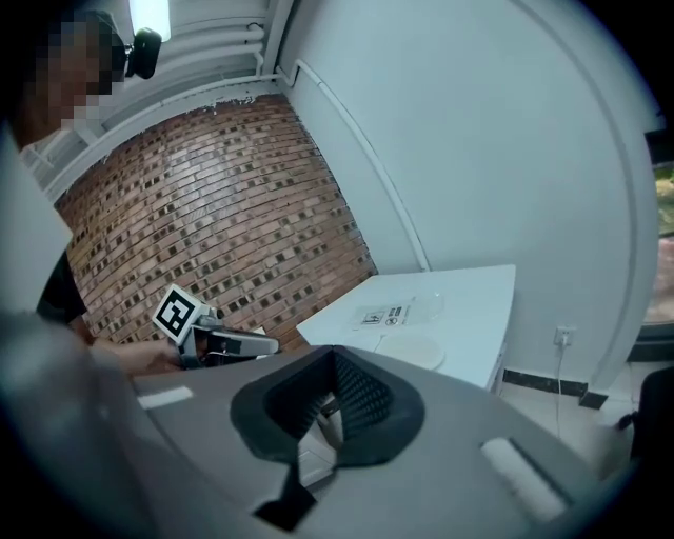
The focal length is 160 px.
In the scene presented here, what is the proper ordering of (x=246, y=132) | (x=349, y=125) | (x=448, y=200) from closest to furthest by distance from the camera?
(x=448, y=200)
(x=349, y=125)
(x=246, y=132)

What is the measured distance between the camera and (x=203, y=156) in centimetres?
70.8

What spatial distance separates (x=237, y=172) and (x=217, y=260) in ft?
1.825

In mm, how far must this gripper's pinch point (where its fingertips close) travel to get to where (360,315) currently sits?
559

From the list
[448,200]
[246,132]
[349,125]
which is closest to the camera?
[448,200]

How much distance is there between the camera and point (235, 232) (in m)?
0.791

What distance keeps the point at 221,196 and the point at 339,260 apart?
831 millimetres

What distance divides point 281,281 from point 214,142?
3.435 ft

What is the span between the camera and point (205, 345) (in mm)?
178

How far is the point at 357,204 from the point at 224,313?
1.035 meters

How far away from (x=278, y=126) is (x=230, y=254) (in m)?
1.007

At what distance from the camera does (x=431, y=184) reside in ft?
1.889

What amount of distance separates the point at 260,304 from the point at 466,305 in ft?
2.995

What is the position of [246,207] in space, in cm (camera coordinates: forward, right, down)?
(82.3, -51.8, -34.9)

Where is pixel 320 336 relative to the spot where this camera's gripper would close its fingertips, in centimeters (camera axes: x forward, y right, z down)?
(50.6, -5.5, 22.6)

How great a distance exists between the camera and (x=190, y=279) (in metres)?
0.671

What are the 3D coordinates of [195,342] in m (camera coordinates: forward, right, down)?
(0.163, -0.193, 0.103)

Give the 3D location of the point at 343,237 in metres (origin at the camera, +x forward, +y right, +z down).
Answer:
(1.073, 0.053, -0.208)

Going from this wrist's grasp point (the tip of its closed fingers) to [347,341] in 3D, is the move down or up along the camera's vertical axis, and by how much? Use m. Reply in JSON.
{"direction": "down", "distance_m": 0.181}

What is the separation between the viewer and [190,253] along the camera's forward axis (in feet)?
2.226

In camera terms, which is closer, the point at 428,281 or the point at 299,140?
the point at 428,281

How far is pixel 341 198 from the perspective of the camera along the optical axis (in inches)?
42.94

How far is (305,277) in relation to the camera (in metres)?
0.944

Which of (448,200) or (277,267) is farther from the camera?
(277,267)

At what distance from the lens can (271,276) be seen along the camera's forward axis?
860 millimetres

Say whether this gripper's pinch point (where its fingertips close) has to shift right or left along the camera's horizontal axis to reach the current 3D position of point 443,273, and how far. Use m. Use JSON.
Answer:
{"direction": "right", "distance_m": 0.475}

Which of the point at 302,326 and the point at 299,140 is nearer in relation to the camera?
the point at 302,326
